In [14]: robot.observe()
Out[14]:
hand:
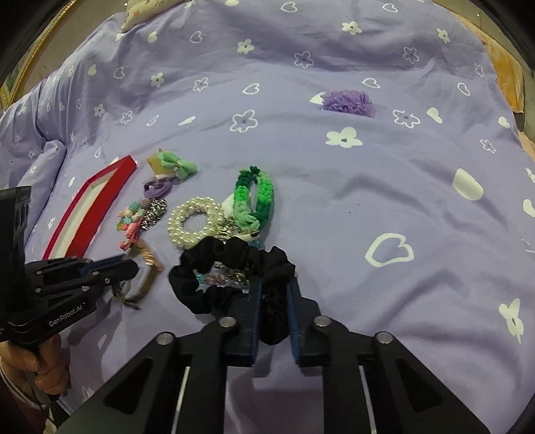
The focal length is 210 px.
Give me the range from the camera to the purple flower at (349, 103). 219 mm
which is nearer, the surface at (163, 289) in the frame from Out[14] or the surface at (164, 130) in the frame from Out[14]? the surface at (163, 289) in the frame from Out[14]
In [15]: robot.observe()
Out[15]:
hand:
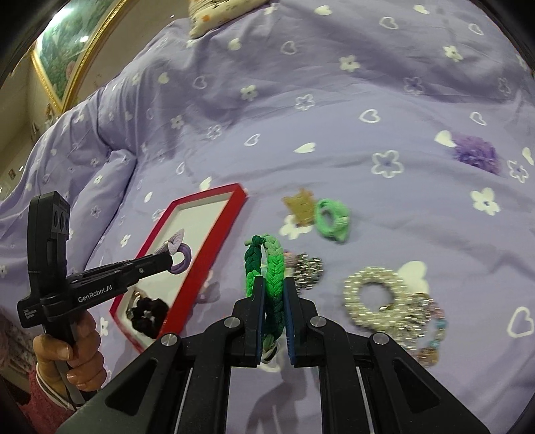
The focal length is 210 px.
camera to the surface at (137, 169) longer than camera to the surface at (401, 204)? yep
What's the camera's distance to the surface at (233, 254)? 267 mm
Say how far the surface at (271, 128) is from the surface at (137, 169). 605 mm
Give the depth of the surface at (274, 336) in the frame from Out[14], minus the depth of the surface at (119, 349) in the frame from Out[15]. -120 mm
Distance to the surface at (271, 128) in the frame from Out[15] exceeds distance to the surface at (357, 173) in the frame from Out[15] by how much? 153 mm
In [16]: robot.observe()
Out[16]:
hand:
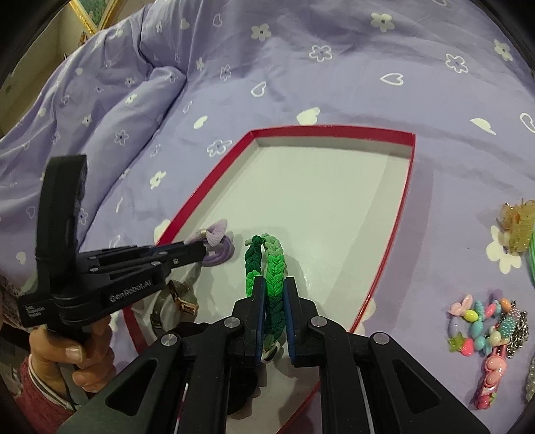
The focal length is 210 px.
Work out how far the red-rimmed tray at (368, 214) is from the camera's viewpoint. 150 mm
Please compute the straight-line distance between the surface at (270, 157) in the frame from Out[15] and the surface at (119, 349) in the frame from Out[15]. 427 mm
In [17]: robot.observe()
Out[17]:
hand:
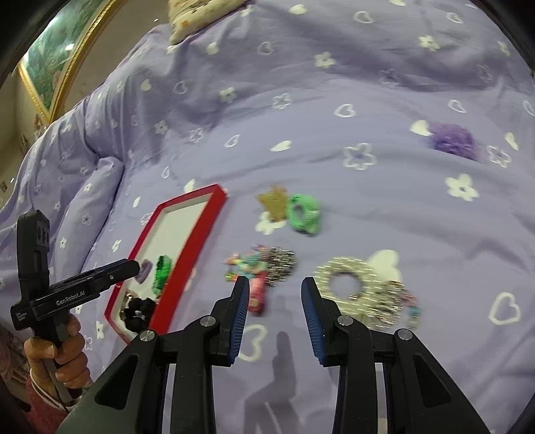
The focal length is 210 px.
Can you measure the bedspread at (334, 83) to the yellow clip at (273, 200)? 314 mm
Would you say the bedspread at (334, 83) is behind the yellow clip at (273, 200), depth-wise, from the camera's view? yep
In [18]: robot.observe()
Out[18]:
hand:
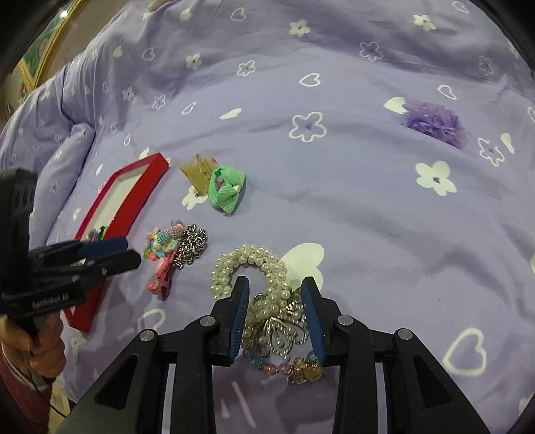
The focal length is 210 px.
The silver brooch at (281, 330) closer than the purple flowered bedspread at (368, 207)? yep
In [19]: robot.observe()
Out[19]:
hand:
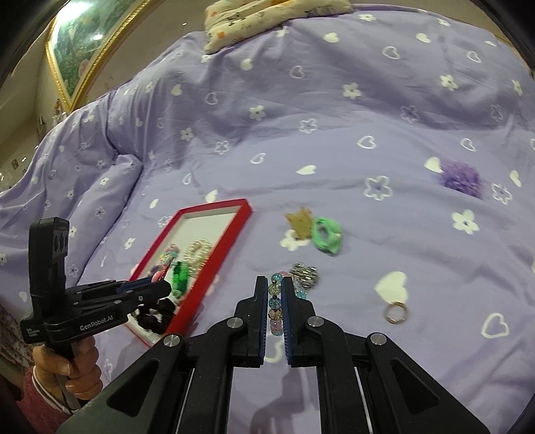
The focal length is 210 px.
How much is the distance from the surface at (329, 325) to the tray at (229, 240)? 265 mm
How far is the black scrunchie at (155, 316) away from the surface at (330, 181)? 355 mm
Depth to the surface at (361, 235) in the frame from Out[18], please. 138 mm
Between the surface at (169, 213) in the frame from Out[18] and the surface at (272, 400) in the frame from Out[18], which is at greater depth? the surface at (169, 213) in the frame from Out[18]
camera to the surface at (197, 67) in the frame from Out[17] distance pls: 387 mm
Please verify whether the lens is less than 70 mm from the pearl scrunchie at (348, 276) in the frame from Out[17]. nope
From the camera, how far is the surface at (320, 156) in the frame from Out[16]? 210 mm
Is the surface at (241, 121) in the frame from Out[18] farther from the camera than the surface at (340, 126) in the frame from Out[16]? yep
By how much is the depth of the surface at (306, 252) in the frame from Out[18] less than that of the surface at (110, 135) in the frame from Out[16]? 255 mm
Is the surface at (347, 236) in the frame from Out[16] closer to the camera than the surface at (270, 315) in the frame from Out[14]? nope
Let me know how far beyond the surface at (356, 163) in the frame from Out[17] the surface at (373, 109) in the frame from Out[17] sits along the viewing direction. 45 mm
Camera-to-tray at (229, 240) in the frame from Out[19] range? 320 mm
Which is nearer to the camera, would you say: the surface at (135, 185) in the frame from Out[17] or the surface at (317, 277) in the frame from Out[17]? the surface at (317, 277) in the frame from Out[17]
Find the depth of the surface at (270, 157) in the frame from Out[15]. 355 mm
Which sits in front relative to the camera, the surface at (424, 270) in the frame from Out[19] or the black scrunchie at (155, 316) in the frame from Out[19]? the surface at (424, 270) in the frame from Out[19]
